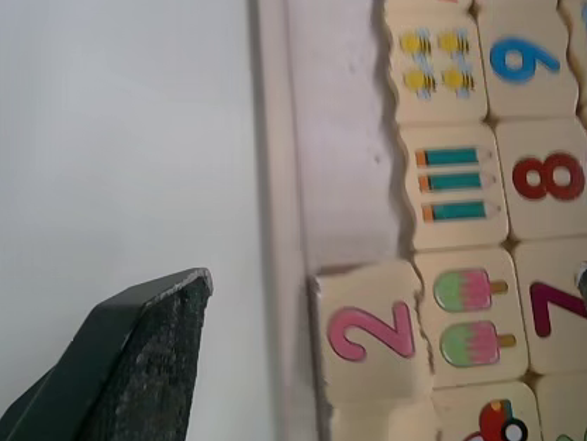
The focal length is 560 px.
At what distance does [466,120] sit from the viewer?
15.5 centimetres

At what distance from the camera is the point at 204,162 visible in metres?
0.156

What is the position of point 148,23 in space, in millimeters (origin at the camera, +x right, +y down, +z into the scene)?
(-42, -57, 165)

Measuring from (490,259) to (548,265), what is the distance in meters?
0.016

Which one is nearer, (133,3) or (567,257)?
(567,257)

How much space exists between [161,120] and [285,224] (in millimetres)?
46

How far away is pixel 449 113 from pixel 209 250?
0.254 ft

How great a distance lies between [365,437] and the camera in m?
0.137

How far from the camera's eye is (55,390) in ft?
0.212

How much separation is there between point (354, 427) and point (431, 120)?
86 millimetres

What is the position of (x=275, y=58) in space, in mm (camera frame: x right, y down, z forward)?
(-5, -47, 162)

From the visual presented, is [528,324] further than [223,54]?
No

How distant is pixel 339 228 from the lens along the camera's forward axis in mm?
150

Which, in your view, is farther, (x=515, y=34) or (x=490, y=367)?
(x=515, y=34)

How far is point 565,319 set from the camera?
5.61 inches

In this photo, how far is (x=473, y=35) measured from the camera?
0.161m

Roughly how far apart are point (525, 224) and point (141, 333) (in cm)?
11.3

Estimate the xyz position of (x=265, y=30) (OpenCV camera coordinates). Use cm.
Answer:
(-0.8, -5.5, 16.3)

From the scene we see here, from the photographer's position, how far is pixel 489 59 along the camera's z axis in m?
0.159

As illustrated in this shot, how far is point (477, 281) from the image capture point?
145 mm
